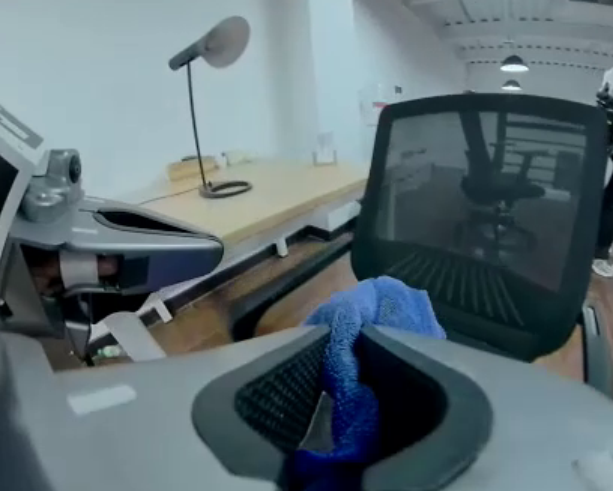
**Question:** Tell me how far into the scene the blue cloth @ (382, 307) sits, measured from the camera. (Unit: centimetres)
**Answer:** 12.0

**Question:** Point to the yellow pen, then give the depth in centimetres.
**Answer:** can't see any yellow pen

